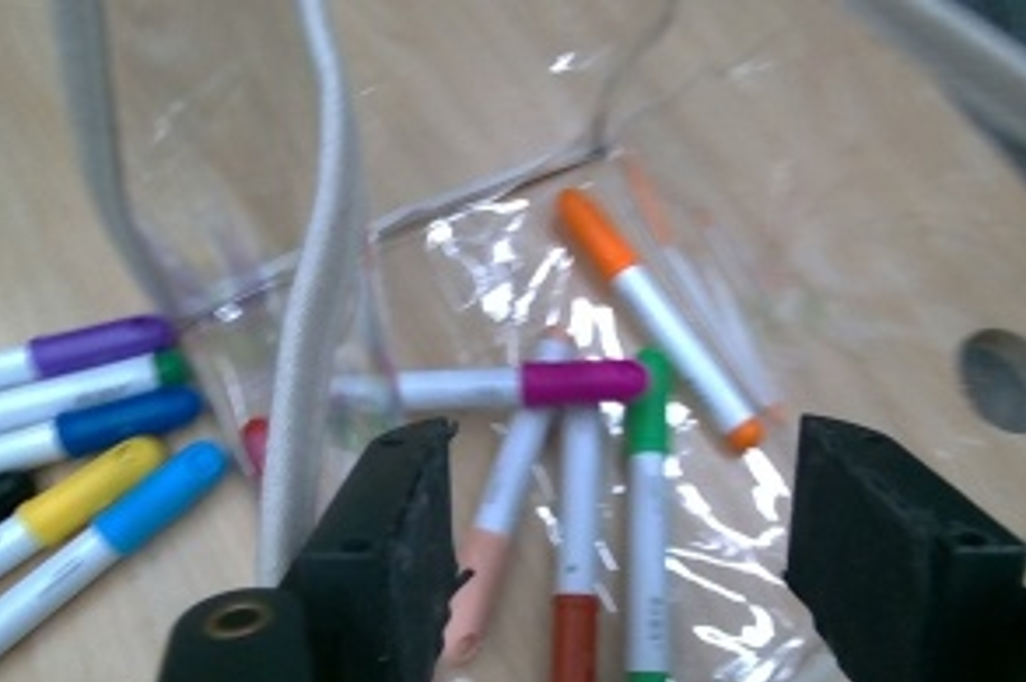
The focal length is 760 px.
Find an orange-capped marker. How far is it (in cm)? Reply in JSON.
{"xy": [590, 225], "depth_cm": 32.0}
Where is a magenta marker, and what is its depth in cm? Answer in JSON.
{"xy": [71, 351], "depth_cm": 27.2}
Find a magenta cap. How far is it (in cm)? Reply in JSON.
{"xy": [558, 382], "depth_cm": 28.1}
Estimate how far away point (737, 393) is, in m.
0.304
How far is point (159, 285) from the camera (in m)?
0.266
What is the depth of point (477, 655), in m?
0.269
